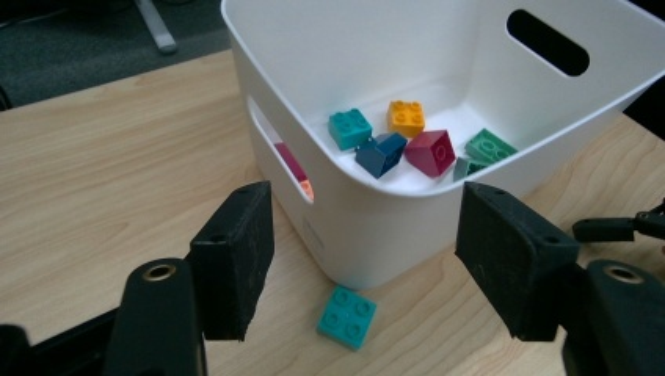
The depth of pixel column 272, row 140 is 31.0 centimetres.
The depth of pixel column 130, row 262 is 25.4 centimetres.
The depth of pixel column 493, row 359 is 23.9 centimetres.
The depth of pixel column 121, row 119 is 32.9 centimetres.
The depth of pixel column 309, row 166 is 16.1 centimetres.
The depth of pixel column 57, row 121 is 32.0 centimetres.
